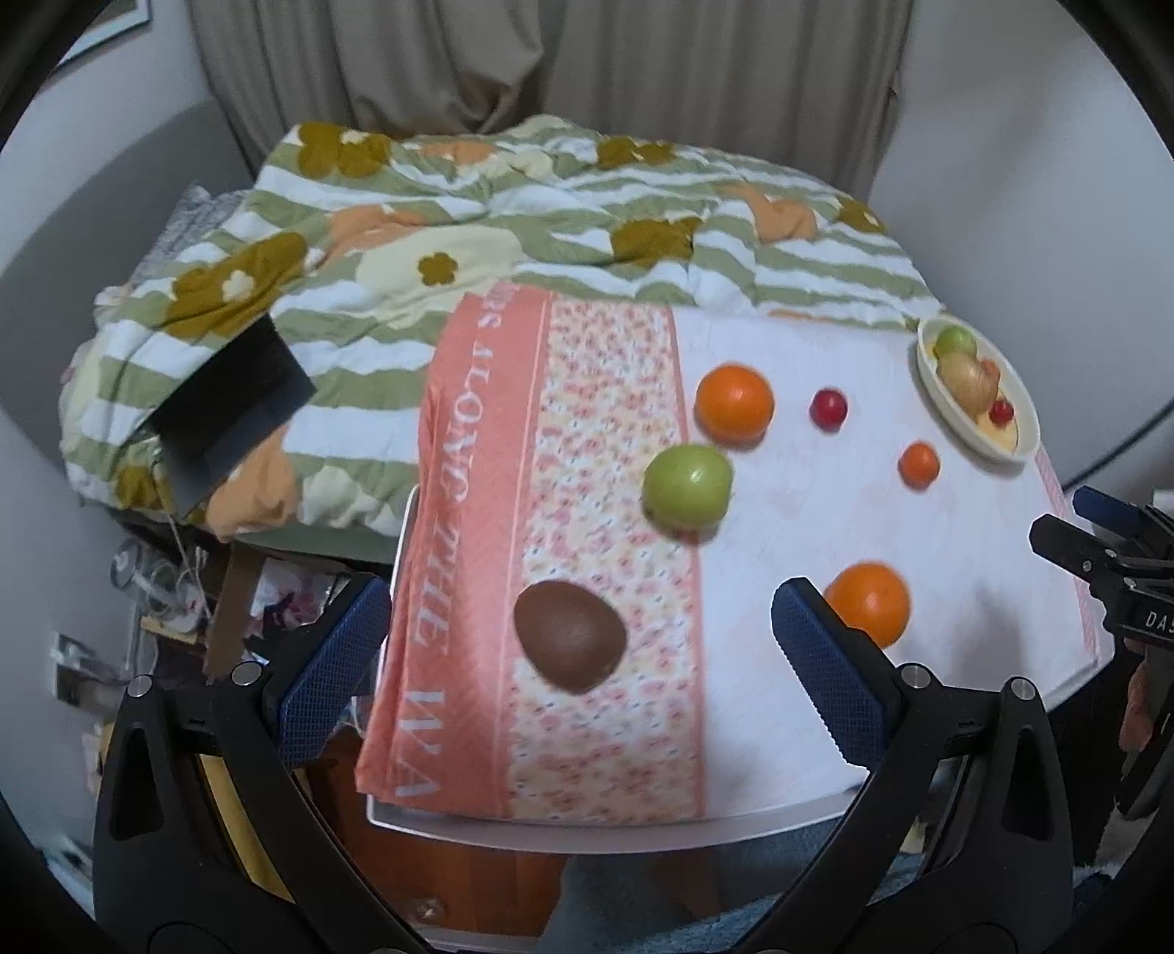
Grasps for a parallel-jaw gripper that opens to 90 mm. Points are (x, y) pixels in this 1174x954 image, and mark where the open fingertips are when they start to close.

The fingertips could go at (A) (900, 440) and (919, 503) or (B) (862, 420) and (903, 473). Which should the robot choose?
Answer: A

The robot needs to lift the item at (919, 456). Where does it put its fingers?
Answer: [[894, 444], [933, 497]]

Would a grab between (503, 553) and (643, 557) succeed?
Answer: No

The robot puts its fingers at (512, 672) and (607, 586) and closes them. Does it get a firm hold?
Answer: Yes

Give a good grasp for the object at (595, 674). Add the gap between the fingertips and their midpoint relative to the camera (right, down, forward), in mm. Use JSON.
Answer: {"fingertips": [[497, 630], [645, 635]], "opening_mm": 83, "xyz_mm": [-7, 103, 237]}

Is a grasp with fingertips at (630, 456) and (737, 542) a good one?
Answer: Yes

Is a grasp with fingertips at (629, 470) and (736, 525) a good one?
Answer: Yes

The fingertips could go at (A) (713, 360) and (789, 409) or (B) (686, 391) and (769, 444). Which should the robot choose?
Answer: B

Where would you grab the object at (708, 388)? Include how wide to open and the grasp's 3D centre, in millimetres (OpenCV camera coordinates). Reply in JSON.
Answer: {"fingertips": [[682, 390], [776, 438]], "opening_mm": 80, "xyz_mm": [107, -26, 321]}

